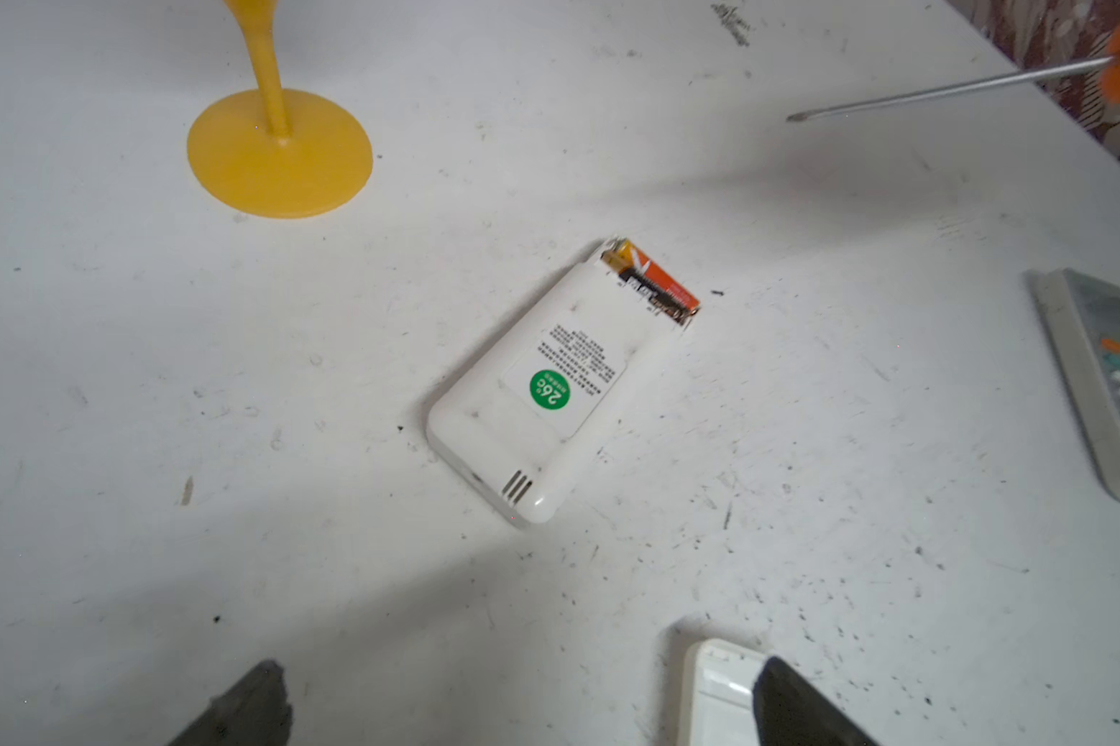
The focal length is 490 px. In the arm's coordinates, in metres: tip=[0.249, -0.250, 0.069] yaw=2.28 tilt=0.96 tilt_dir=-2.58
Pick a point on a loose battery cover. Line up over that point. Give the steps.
Loose battery cover: pixel (716, 728)
Going straight down, the gripper lands at: (471, 680)
Offset right in the picture ~ 0.079 m
Offset up in the picture ~ -0.012 m
Picture right, in the arm's axes = (cos(yaw), sin(yaw)) = (cos(2.28), sin(2.28)) = (-0.651, 0.759)
Picture up, in the arm's axes = (-sin(yaw), cos(yaw)) = (-0.759, -0.651)
Move = offset right * picture right + offset up * picture up = 0.079 * (-0.651, 0.759) + (-0.012) * (-0.759, -0.651) = (-0.042, 0.068) m
Target = tip + move = (0.249, -0.250) + (-0.042, 0.068) = (0.207, -0.182) m
Distance to move = sqrt((-0.042)**2 + 0.068**2) = 0.080 m
Lined up already (within 0.02 m)? 0.080 >= 0.02, so no
